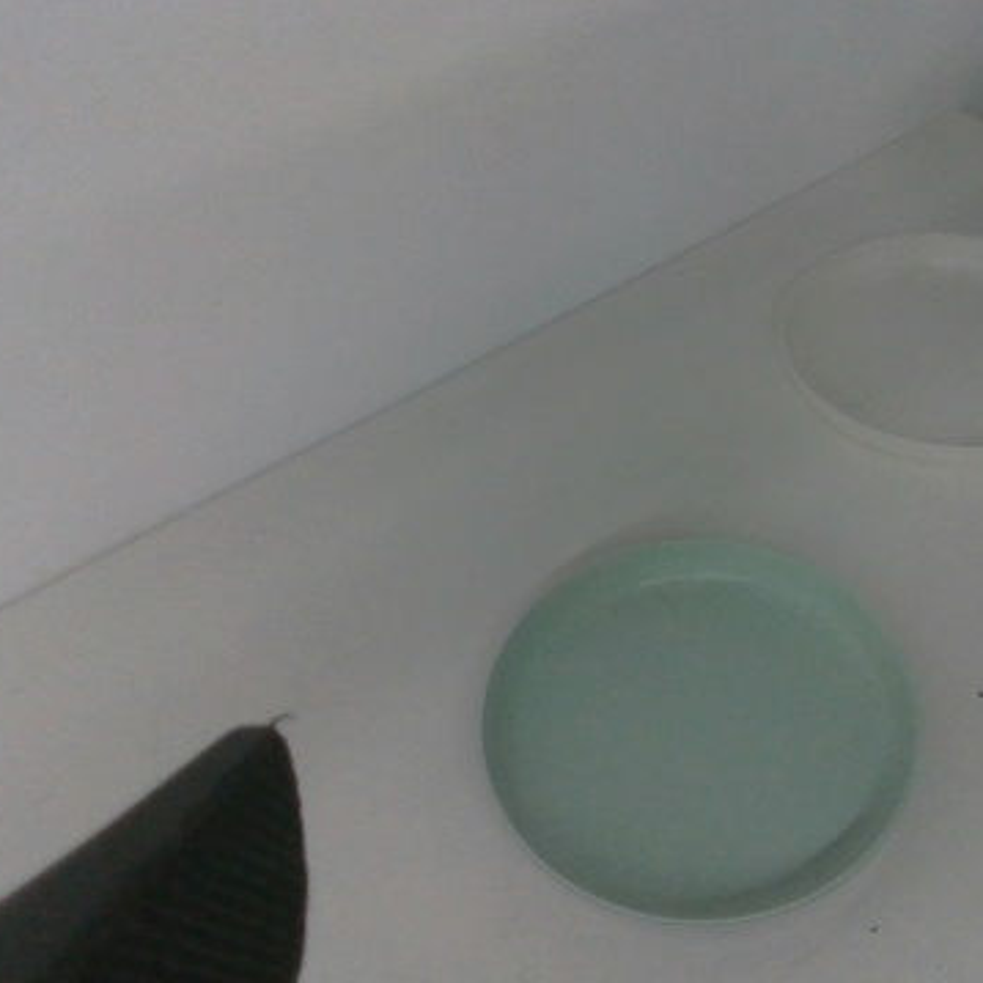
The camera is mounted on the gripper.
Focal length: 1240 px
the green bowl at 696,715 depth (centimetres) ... 55
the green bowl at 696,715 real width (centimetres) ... 19
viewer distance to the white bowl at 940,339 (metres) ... 0.71
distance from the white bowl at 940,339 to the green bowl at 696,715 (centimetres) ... 29
